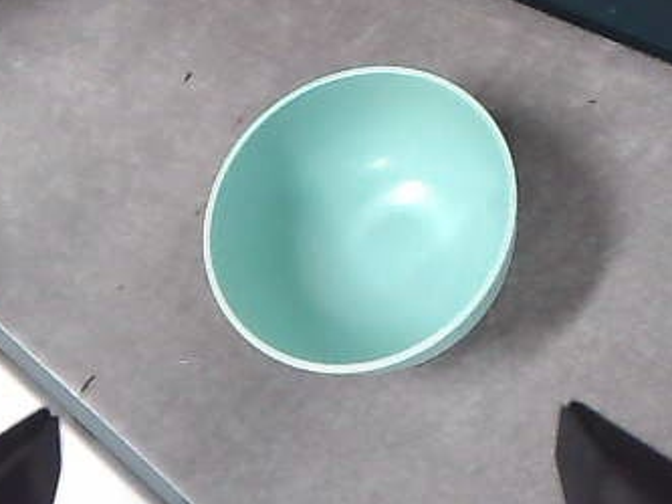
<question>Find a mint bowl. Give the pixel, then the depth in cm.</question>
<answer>(364, 220), 37.6 cm</answer>
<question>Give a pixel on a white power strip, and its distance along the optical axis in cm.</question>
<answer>not visible</answer>
